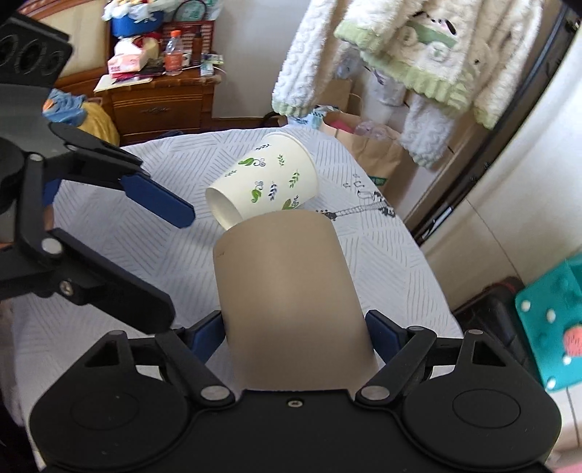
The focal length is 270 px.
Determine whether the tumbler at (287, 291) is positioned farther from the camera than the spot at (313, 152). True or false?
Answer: false
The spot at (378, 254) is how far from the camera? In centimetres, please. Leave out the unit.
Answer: 25.5
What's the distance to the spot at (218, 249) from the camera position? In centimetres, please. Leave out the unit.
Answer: 13.0
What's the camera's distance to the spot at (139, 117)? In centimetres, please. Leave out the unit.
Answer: 76.6
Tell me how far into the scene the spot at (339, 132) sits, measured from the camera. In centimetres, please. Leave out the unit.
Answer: 82.1
